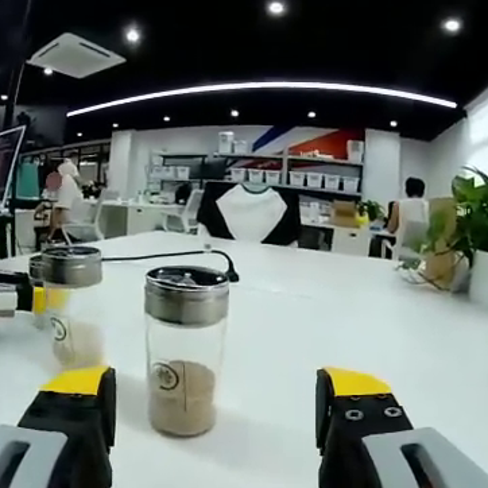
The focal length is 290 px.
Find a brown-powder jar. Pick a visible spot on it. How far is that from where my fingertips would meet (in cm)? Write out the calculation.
Where the fingertips would meet: at (239, 359), depth ≈ 12.8 cm
Brown-powder jar: at (184, 351), depth ≈ 16.2 cm
Forward = object depth − fingertip depth = 16.2 − 12.8 = 3.4 cm
Right of the fingertips ≈ -3.0 cm
Down from the fingertips ≈ 1.0 cm
Straight-line distance = √(forward² + right² + down²) = √(3.4² + (-3.0)² + 1.0²) = 4.6 cm
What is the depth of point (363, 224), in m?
2.59
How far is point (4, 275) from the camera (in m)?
0.29
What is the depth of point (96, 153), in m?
5.44
